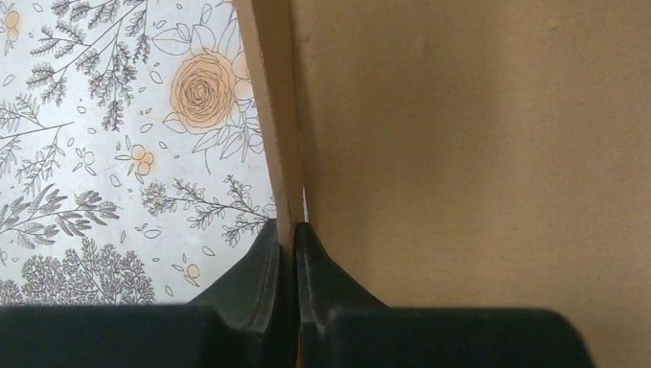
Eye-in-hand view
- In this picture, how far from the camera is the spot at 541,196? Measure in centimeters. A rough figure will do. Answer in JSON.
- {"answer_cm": 16}
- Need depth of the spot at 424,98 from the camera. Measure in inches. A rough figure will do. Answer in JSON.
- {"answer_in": 7}
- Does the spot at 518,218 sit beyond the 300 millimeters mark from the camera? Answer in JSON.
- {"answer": false}
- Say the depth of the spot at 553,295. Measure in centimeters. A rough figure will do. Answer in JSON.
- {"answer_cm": 17}
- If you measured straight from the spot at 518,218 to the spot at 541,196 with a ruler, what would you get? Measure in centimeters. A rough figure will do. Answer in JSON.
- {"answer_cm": 1}
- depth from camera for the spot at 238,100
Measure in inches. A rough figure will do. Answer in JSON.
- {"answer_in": 8}
